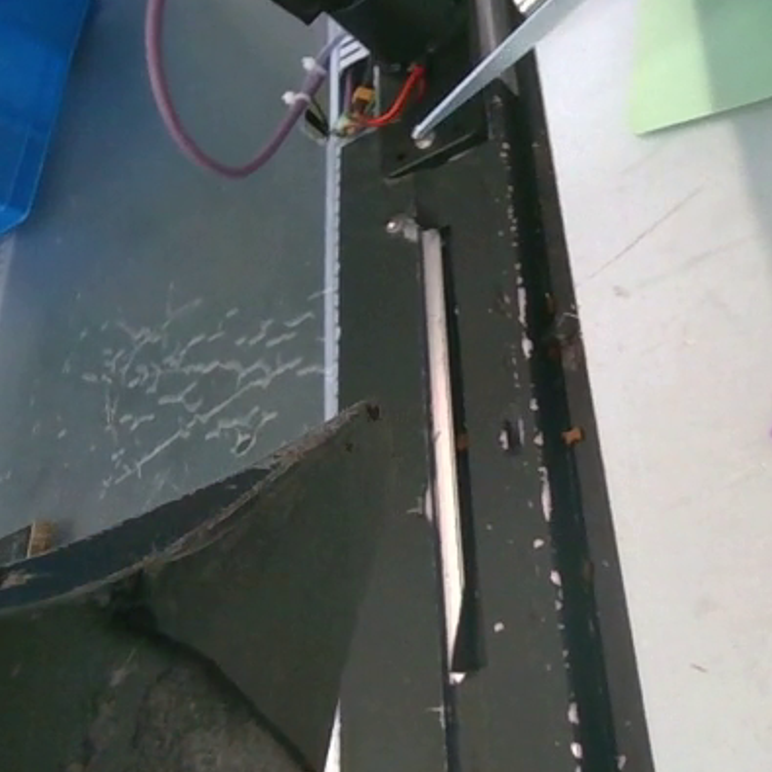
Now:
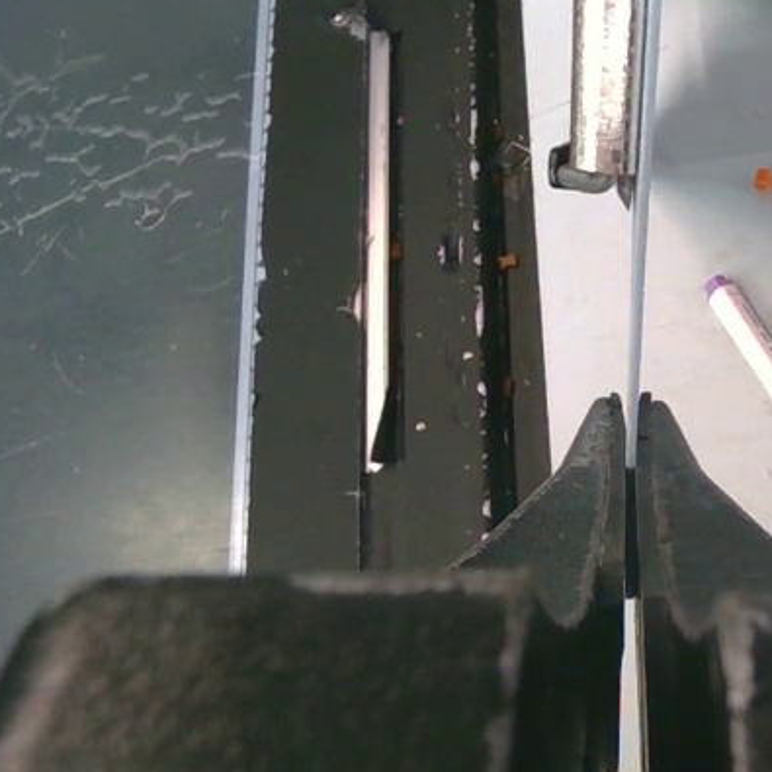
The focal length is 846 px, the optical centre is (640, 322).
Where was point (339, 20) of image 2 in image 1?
[393, 226]
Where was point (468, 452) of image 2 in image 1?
[547, 650]
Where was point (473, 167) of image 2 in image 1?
[526, 345]
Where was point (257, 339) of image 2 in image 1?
hidden
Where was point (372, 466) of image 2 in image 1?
[454, 676]
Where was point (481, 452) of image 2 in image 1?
[561, 649]
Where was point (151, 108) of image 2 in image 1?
[241, 339]
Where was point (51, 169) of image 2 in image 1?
[163, 410]
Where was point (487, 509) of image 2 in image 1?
[574, 714]
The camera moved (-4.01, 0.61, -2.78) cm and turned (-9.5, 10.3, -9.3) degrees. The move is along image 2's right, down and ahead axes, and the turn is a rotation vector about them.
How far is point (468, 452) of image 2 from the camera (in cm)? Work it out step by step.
Same point in image 1: (547, 650)
Lens distortion: small
Without the rotation = (547, 650) rotated by (9.5, -10.3, 9.3) degrees = (356, 476)
Parallax in x = 356 - 468 = -112 px
Pixels from centre = 356 - 640 = -284 px
Depth = (focal length * move right - pixels from centre * move ahead) / parallax = (846 * (-4.01) - (-284) * (-2.78)) / (-112) = (-3392.46 - 789.52) / (-112) = -4181.98 / (-112) = 37.3 cm
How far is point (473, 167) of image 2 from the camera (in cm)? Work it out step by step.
Same point in image 1: (526, 345)
Lens distortion: small
Without the rotation = (526, 345) rotated by (9.5, -10.3, 9.3) degrees = (373, 169)
Parallax in x = 373 - 473 = -100 px
Pixels from centre = 373 - 640 = -267 px
Depth = (focal length * move right - pixels from centre * move ahead) / parallax = (846 * (-4.01) - (-267) * (-2.78)) / (-100) = (-3392.46 - 742.26) / (-100) = -4134.72 / (-100) = 41.3 cm
